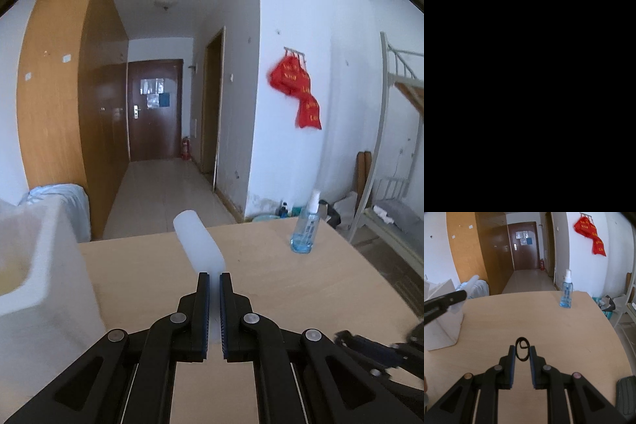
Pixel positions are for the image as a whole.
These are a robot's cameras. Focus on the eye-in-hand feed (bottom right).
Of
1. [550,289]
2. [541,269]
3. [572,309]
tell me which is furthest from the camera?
[541,269]

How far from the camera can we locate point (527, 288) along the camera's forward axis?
88.80 inches

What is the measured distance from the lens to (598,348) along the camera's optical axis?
0.650ft

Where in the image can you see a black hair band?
(522, 350)

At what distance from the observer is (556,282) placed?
2.04m

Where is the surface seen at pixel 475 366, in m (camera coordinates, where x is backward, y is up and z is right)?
(-0.185, -0.110, -0.124)

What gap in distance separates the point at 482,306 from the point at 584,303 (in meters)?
0.41

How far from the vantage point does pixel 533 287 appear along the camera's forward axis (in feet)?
7.48

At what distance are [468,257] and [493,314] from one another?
1.53m

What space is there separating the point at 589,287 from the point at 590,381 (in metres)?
1.66

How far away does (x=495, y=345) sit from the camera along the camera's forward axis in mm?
228

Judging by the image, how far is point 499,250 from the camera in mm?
1884

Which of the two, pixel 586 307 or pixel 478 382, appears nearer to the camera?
pixel 478 382

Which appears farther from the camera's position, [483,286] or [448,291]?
[483,286]

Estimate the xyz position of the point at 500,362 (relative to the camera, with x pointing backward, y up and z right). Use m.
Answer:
(-0.085, -0.042, -0.028)

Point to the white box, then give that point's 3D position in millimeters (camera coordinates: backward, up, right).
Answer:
(440, 326), at (-176, -18, -226)

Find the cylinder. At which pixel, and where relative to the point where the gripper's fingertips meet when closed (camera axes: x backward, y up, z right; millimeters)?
[473, 281], offset (-44, 118, -106)

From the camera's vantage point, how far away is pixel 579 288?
4.699ft

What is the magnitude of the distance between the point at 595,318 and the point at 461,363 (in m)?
0.42

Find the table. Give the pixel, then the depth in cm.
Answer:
(554, 326), 26.7 cm

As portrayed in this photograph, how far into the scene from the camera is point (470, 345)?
9.00 inches
